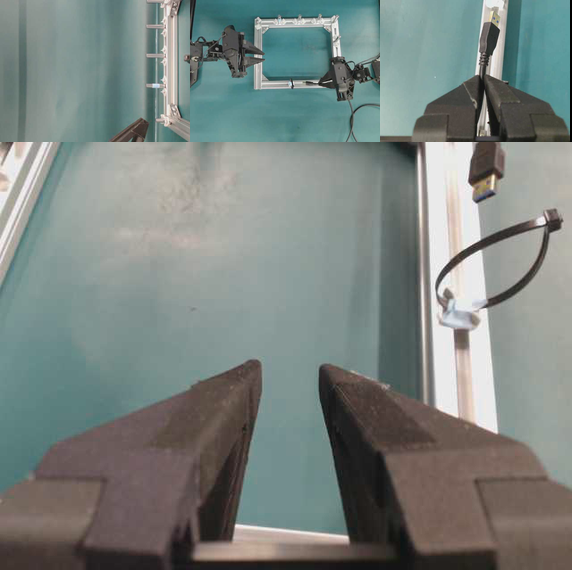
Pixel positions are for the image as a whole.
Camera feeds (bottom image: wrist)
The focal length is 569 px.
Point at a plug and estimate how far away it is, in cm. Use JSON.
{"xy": [485, 163], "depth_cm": 25.9}
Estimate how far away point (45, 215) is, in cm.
35.4
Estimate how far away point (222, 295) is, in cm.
33.2
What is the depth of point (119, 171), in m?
0.375
